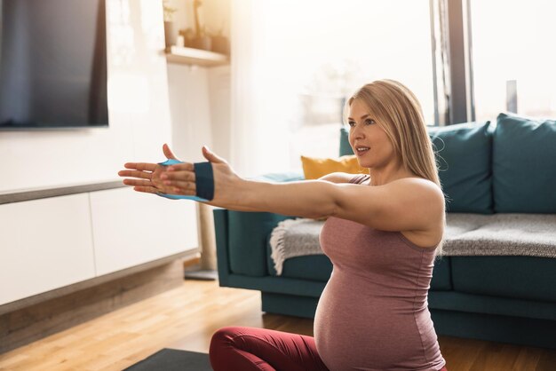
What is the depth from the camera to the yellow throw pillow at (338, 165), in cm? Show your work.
Opposite edges: (302, 170), (367, 169)
Real span across the view ≈ 33.4 cm
Span in pixels = √((367 - 302)² + (170 - 169)²) = 65 px
Focal length ≈ 600 px
Depth = focal length · real span / span in pixels = 600 · 33.4 / 65 = 308.3 cm
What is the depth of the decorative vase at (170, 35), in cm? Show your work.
Opposite edges: (168, 21), (170, 47)
Real span across the view ≈ 16.7 cm
Span in pixels = √((170 - 168)² + (47 - 21)²) = 26 px
Depth = focal length · real span / span in pixels = 600 · 16.7 / 26 = 385.4 cm
